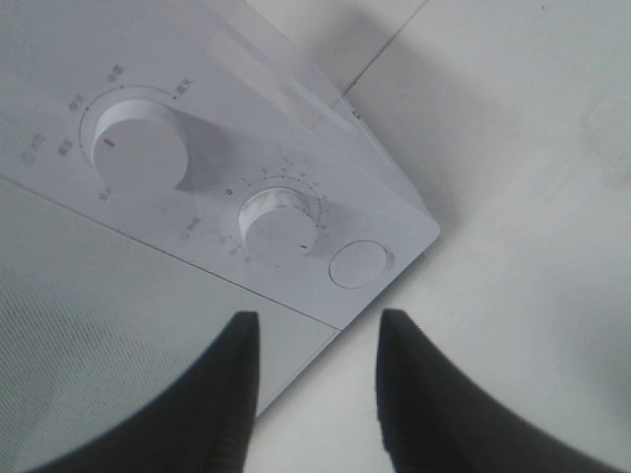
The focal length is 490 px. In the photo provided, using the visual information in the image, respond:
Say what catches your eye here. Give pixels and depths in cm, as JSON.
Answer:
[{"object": "round button", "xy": [357, 264], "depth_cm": 28.5}]

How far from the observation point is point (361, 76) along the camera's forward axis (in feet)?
1.60

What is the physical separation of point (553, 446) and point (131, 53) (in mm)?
189

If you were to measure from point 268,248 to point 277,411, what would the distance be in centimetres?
16.5

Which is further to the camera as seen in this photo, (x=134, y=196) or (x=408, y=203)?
(x=408, y=203)

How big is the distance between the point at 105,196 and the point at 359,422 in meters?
0.19

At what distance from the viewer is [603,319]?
21.6 cm

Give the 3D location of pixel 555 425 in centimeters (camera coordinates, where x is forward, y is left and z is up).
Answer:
(21.2, -10.2, -8.8)

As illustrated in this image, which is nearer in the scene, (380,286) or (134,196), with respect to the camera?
(134,196)

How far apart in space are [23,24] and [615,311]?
10.29 inches

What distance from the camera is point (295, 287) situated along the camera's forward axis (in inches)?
11.16

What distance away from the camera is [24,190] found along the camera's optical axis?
21.3cm

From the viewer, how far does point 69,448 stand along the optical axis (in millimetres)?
306

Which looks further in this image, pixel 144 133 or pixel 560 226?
pixel 560 226

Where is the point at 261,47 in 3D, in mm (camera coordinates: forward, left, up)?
(308, 34, 106)

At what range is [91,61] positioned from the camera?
19.1 centimetres

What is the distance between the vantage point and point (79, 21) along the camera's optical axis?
18.2 cm

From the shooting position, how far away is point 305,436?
0.32m
